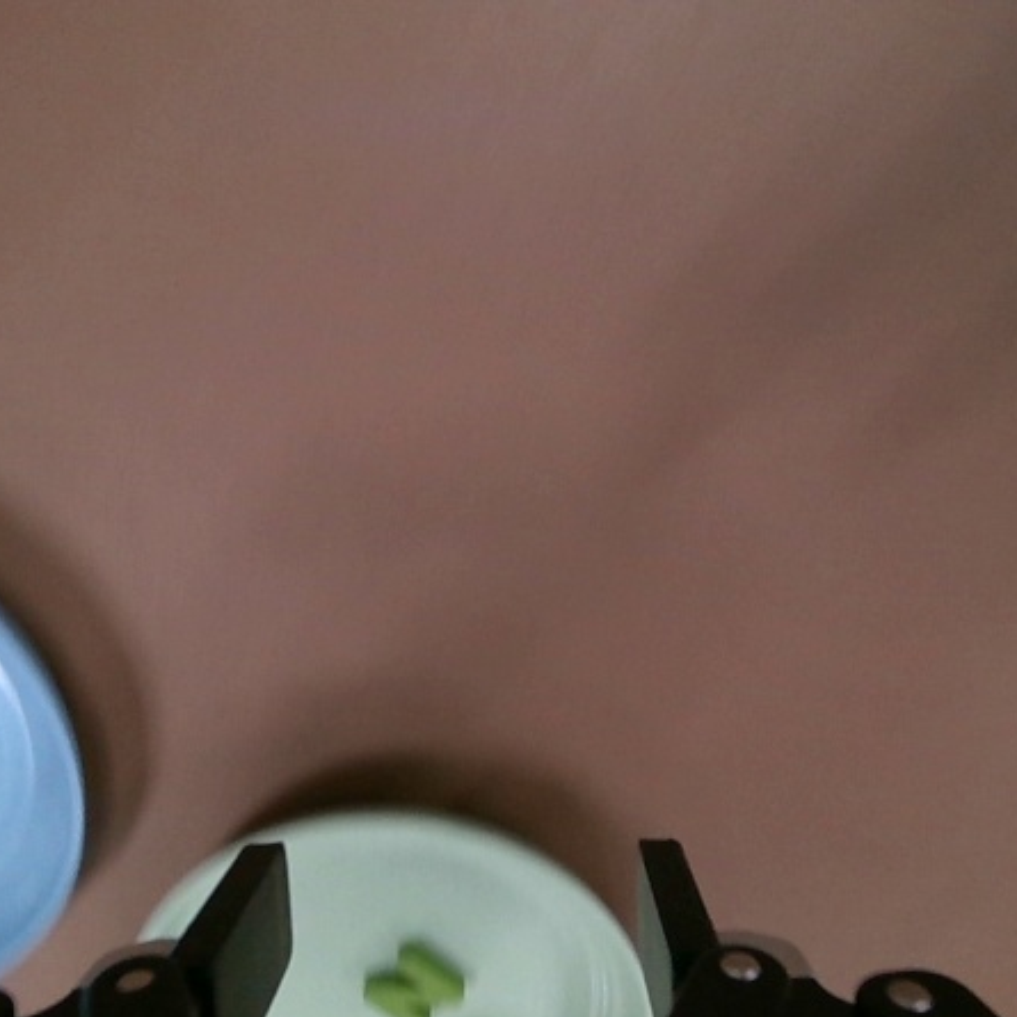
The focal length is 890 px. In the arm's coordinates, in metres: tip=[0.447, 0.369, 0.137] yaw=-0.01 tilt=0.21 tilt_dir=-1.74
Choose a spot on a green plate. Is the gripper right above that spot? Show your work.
Green plate: pixel (538, 894)
Where the gripper would land: (499, 593)
Error right in the picture ≈ 0.012 m
Error up in the picture ≈ -0.117 m
Picture right, in the arm's axes = (cos(yaw), sin(yaw)) = (cos(-0.01), sin(-0.01)) = (1.000, -0.010)
Picture up, in the arm's axes = (-sin(yaw), cos(yaw)) = (0.010, 1.000)
Move = error right × picture right + error up × picture up = 0.012 × (1.000, -0.010) + (-0.117) × (0.010, 1.000) = (0.011, -0.117) m
Target = tip + move = (0.447, 0.369) + (0.011, -0.117) = (0.458, 0.252) m
Length of the move = √(0.011² + (-0.117)²) = 0.118 m
Lined up (within 0.02 m)? 0.118 ≥ 0.02, so no
